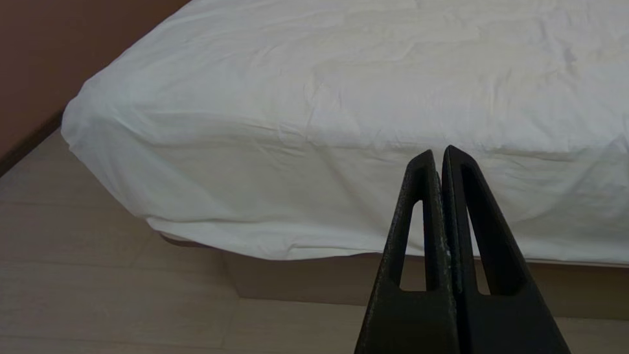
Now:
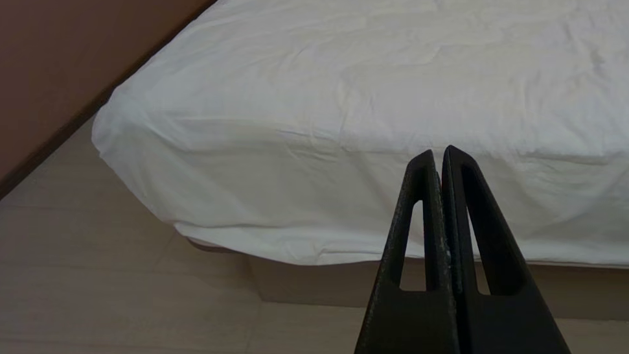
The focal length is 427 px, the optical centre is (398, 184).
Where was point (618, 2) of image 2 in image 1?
[598, 2]
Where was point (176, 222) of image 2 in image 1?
[148, 216]
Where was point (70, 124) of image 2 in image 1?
[55, 119]
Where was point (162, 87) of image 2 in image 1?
[132, 81]
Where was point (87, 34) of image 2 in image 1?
[73, 30]
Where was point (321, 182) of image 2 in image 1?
[290, 177]
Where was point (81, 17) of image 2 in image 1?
[67, 13]
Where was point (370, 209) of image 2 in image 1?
[340, 204]
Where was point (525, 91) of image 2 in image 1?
[495, 88]
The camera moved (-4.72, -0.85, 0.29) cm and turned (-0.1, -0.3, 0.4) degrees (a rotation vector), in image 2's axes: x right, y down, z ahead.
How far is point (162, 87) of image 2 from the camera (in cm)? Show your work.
In image 1: (132, 81)
Lens distortion: small
With the camera's turn undone = (132, 81) rotated by (0.1, 0.3, -0.4) degrees = (134, 82)
Parallax in x = 134 - 162 = -28 px
Pixels from centre = 134 - 398 = -264 px
Depth = (focal length * move right - pixels from centre * move ahead) / parallax = (427 * (-4.72) - (-264) * 0.29) / (-28) = (-2015.44 - (-76.56)) / (-28) = -1938.88 / (-28) = 69.2 cm
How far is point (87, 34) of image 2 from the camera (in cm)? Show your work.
In image 1: (73, 30)
Lens distortion: small
With the camera's turn undone = (73, 30) rotated by (0.1, 0.3, -0.4) degrees = (75, 32)
Parallax in x = 75 - 87 = -12 px
Pixels from centre = 75 - 398 = -323 px
Depth = (focal length * move right - pixels from centre * move ahead) / parallax = (427 * (-4.72) - (-323) * 0.29) / (-12) = (-2015.44 - (-93.67)) / (-12) = -1921.77 / (-12) = 160.1 cm
